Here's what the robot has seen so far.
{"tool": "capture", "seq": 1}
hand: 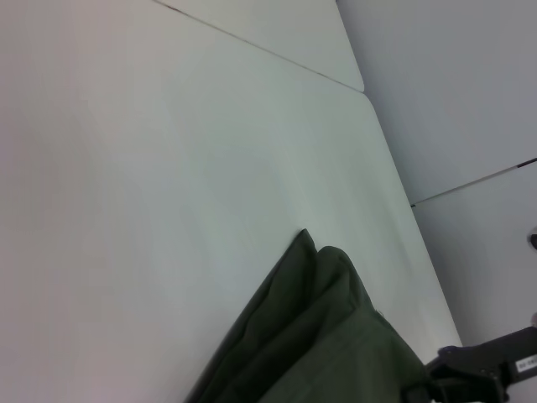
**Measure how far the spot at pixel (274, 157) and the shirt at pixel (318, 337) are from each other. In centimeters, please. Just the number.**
18.6

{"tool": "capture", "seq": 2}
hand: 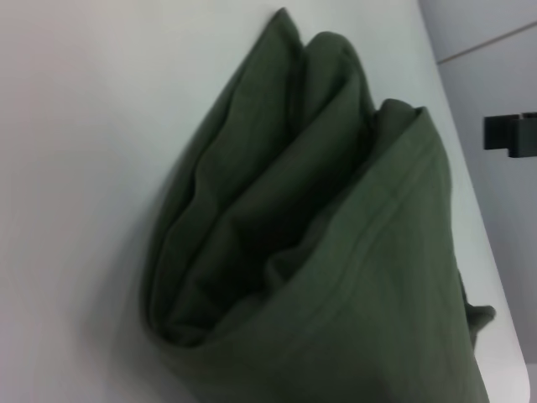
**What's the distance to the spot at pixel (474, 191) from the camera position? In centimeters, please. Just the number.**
59.9

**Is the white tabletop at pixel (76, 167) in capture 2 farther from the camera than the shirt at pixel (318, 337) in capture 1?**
no

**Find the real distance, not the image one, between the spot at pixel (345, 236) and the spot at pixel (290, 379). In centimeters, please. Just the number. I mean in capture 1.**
24.5

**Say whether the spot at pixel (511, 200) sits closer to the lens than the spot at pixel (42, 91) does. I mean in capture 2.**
no

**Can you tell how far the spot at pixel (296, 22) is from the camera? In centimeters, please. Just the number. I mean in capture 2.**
33.1

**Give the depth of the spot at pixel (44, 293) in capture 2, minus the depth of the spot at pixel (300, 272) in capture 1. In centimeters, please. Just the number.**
-30.6

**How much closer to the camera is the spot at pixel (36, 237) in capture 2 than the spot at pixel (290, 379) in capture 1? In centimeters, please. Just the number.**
20.6

